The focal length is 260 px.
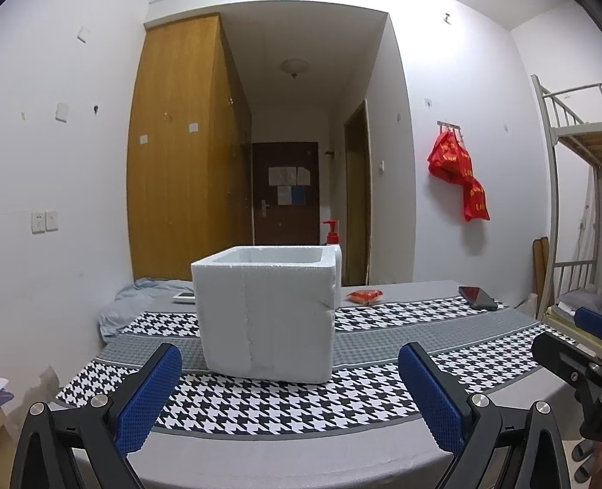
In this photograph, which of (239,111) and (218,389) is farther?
(239,111)

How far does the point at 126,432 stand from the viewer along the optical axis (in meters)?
0.05

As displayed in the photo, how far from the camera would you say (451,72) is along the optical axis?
1.41 m

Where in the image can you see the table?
(287, 448)

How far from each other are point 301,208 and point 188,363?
3838 millimetres

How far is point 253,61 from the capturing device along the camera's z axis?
2228mm

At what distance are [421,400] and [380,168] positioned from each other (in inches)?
85.51

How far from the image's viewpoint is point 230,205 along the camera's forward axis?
224.5 centimetres

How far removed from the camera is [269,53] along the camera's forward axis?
208.8cm

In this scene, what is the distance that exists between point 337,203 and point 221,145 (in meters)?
2.13

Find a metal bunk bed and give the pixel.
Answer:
[580, 176]

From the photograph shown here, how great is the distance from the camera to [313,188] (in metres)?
4.09

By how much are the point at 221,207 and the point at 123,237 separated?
75.2cm

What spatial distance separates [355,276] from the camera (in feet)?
10.24

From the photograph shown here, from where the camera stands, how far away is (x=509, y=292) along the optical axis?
1658 mm

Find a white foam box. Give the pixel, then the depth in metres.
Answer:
(265, 316), 0.300 metres

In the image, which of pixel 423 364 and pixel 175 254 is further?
pixel 175 254

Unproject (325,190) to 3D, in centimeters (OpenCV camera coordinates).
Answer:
(38.4, -86.7, 410.3)

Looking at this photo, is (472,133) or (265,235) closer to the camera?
(472,133)

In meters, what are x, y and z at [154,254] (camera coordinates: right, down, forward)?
(-0.947, 0.050, 1.516)
